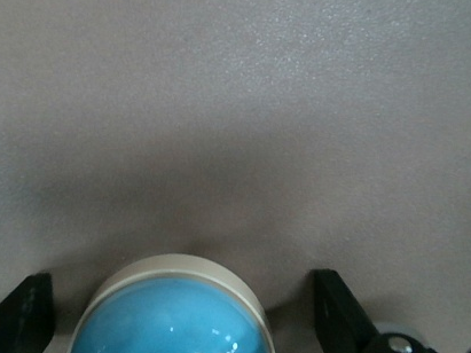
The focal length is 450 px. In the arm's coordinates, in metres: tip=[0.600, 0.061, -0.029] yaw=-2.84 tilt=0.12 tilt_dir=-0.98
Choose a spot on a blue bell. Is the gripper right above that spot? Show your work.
Blue bell: at (173, 332)
Where the gripper would land: (183, 276)
Gap right in the picture: about 0.002 m
Gap up in the picture: about 0.003 m
Picture right, in the arm's axes = (cos(yaw), sin(yaw)) = (cos(-2.84), sin(-2.84)) = (-0.955, -0.297)
Picture up, in the arm's axes = (-sin(yaw), cos(yaw)) = (0.297, -0.955)
Move = gap right * picture right + gap up * picture up = 0.002 * (-0.955, -0.297) + 0.003 * (0.297, -0.955) = (-0.001, -0.003) m
Target = tip + move = (0.600, 0.061) + (-0.001, -0.003) = (0.599, 0.058) m
Length of the move = sqrt((-0.001)^2 + (-0.003)^2) = 0.003 m
Lined up (within 0.02 m)? 0.003 < 0.02, so yes
